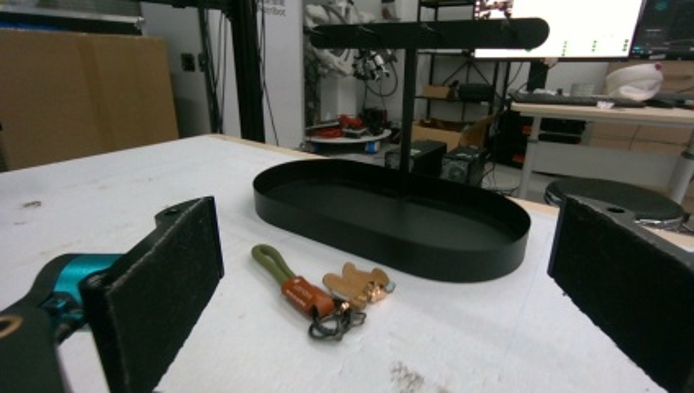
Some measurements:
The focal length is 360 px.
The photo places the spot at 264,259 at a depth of two hundred eighty-three millimetres.
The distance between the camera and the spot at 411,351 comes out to two hundred nine millimetres.
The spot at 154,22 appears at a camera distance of two thousand two hundred eighty-two millimetres.
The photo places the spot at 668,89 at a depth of one thousand five hundred seventy-four millimetres.
